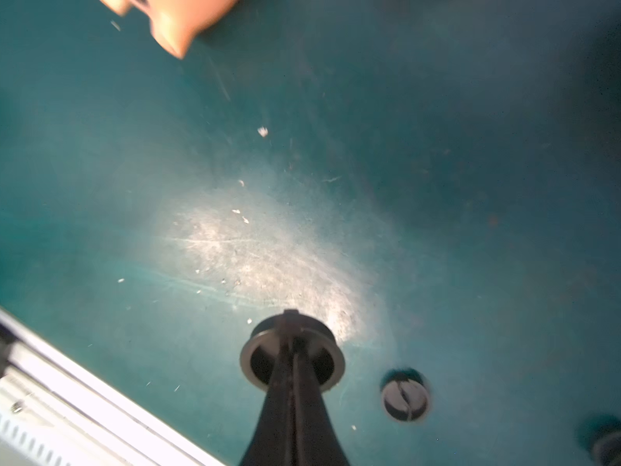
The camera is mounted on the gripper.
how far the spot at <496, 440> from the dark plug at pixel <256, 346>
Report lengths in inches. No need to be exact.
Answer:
9 in.
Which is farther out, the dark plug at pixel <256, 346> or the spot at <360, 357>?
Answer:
The spot at <360, 357>.
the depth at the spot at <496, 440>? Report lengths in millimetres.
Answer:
223 mm.
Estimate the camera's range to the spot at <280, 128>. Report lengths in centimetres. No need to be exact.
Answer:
19 cm.
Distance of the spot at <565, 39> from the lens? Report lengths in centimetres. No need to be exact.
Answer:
17 cm.
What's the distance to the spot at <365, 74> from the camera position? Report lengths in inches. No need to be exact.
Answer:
7 in.
